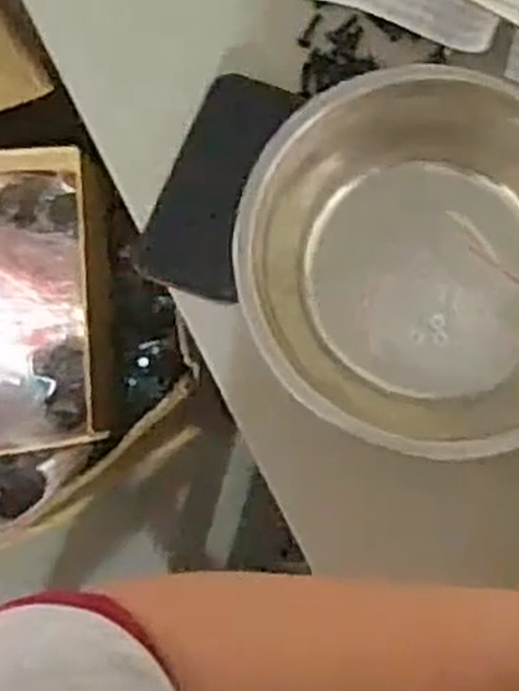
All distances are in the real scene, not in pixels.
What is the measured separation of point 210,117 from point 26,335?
45.1 cm

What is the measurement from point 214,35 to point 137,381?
1.640ft

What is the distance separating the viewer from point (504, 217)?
0.635m

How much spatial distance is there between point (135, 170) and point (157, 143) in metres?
0.026

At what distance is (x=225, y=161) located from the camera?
0.644m

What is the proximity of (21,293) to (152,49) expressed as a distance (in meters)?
0.425

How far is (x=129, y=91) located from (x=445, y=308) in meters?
0.274

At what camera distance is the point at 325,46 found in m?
0.664

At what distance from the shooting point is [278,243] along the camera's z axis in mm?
582

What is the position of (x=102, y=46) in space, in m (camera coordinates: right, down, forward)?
(-0.114, -0.218, 0.647)

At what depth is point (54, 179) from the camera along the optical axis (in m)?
1.055

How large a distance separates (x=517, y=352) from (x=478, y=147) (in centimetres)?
14.3

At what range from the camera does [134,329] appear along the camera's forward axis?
3.505 feet

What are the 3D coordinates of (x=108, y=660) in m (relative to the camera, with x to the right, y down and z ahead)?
(-0.053, 0.111, 0.356)

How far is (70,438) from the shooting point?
995 mm

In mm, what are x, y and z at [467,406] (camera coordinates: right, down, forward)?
(137, 38, 599)

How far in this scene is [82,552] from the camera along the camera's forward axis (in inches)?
55.37

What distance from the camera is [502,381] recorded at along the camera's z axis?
23.85 inches
